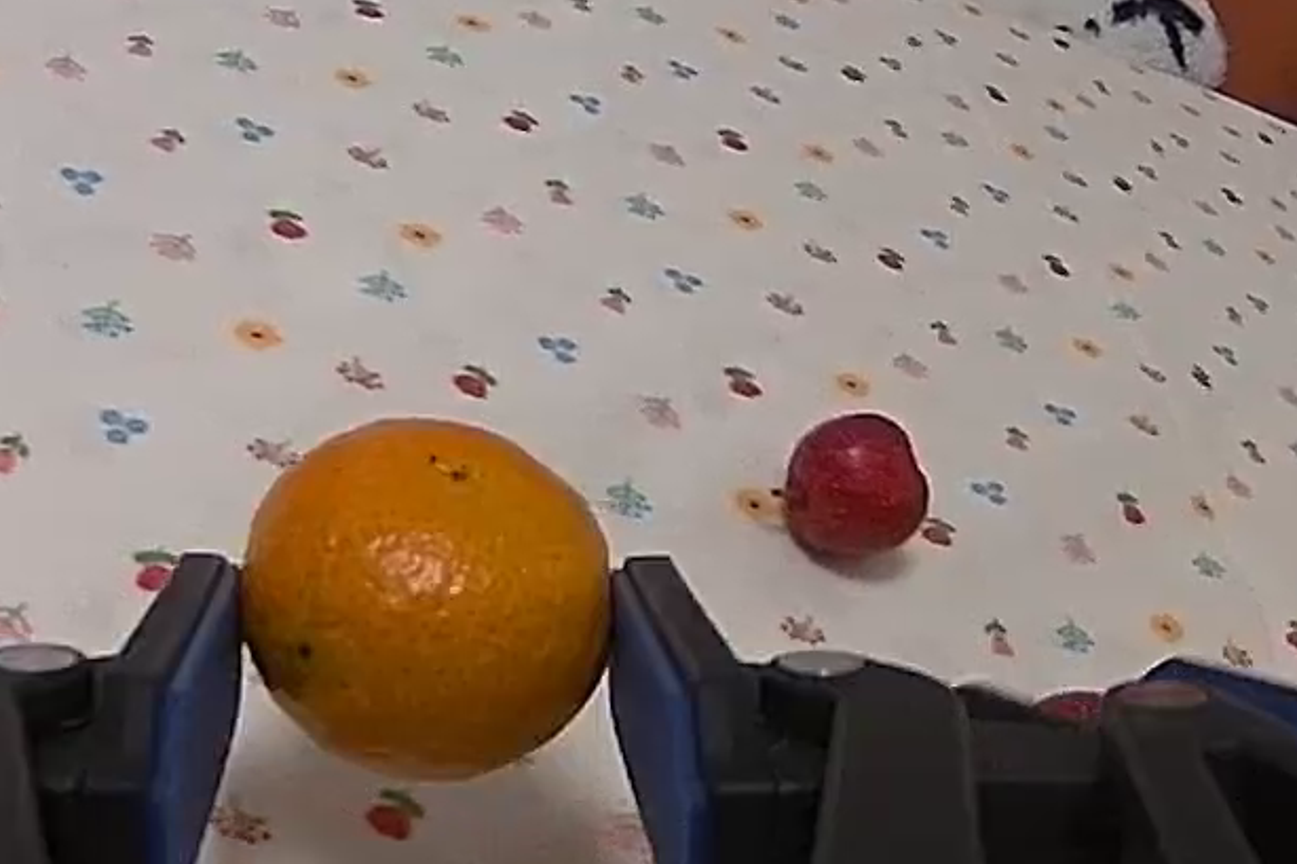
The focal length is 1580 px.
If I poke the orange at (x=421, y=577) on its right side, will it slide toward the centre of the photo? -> no
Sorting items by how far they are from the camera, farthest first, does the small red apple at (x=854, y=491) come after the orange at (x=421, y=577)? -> no
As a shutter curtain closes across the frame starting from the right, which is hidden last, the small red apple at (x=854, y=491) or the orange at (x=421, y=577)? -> the orange
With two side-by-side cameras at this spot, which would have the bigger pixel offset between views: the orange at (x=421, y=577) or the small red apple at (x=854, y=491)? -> the orange
